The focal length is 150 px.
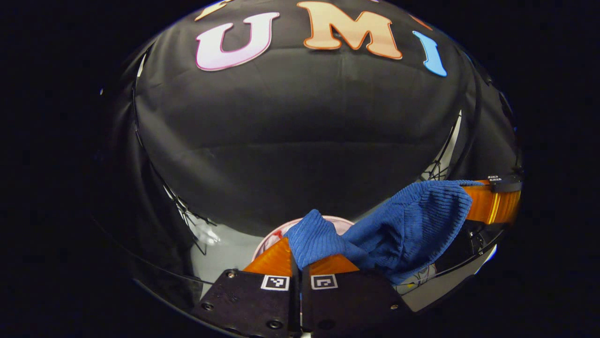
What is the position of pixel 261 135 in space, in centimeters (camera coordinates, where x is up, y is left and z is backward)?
(12.3, 11.9, -43.5)

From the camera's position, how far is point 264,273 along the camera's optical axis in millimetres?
76

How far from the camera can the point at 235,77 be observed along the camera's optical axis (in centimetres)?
31.7

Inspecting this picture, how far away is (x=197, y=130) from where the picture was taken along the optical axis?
0.407 metres

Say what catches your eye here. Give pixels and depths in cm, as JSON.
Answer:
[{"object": "blue ribbed garment", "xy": [408, 230], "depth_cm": 13.3}]

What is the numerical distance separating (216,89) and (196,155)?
0.283m

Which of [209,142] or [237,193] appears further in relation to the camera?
[237,193]

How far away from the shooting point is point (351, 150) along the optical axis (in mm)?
464

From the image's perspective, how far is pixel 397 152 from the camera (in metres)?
0.452

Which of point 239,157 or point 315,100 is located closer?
point 315,100

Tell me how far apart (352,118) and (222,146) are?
42.8 cm

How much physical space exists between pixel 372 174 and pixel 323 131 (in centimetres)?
27.1

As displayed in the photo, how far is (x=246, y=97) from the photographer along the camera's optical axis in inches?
14.18

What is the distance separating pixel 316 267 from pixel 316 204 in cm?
55.1

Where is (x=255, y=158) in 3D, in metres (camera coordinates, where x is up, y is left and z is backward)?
(0.047, 0.153, -0.486)

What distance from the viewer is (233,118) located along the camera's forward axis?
15.55 inches

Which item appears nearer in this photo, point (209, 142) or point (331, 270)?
point (331, 270)

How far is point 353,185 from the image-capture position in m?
0.557
